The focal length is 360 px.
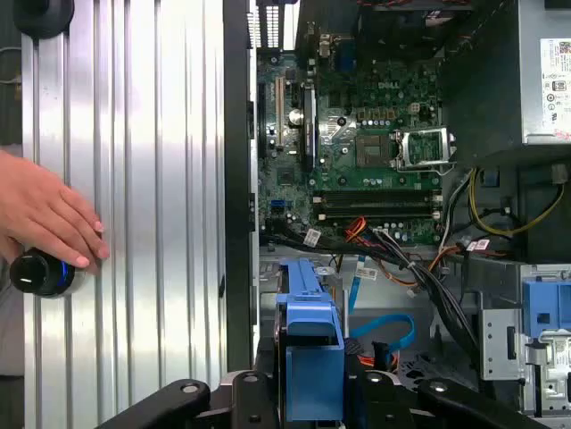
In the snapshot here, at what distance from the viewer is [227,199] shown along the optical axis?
11.26 inches

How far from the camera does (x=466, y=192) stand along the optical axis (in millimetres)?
450

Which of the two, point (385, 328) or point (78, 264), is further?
point (385, 328)

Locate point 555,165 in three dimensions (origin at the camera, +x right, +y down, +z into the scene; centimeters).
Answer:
(29.6, -5.7, 38.1)

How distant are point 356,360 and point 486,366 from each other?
238 millimetres

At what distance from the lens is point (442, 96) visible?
45.0 centimetres

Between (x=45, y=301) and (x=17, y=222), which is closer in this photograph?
(x=17, y=222)

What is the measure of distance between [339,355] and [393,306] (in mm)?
366

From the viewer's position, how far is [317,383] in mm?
125

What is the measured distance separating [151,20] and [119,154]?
0.604ft

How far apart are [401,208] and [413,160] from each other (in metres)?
0.065

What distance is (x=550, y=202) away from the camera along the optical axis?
0.400 meters

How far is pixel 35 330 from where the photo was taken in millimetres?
457

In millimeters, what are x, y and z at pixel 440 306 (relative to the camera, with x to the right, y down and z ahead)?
(158, 88, 354)

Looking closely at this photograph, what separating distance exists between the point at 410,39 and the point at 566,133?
174mm

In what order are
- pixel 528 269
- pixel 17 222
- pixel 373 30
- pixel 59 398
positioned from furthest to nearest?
pixel 59 398
pixel 17 222
pixel 373 30
pixel 528 269

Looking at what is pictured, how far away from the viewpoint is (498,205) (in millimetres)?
457

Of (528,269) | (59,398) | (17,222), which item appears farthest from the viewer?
(59,398)

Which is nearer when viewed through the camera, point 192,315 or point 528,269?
point 528,269

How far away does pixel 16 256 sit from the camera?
414 mm

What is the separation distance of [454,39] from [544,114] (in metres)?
0.135

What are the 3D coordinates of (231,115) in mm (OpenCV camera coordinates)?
(-42, -83, 286)

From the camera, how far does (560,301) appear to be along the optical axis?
0.293 metres
